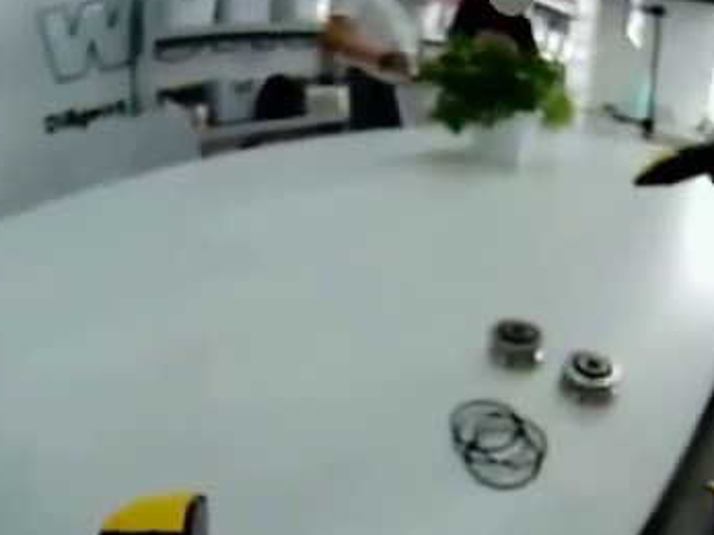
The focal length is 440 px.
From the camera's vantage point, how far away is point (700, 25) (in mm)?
3222

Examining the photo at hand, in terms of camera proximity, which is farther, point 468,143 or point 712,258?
point 468,143

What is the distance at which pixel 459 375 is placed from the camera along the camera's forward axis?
0.961 feet

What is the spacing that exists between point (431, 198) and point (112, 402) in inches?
21.50

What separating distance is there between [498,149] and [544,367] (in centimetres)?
73.8

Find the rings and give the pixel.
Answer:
(498, 439)

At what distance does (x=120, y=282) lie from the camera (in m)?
0.455

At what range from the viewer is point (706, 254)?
47.3cm

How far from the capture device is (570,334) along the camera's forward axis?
0.328m

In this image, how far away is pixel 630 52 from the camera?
3.799 meters

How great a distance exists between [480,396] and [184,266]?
14.45 inches

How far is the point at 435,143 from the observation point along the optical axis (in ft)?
3.969

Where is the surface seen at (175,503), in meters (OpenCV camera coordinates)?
(-0.048, 0.056, 0.091)

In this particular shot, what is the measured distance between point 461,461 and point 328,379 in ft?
0.368

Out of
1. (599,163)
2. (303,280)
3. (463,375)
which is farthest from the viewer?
(599,163)

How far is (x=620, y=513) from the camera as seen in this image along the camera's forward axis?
17.1cm

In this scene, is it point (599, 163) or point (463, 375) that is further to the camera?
point (599, 163)

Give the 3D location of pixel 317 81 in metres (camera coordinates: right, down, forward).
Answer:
(-0.314, -1.286, 2.850)
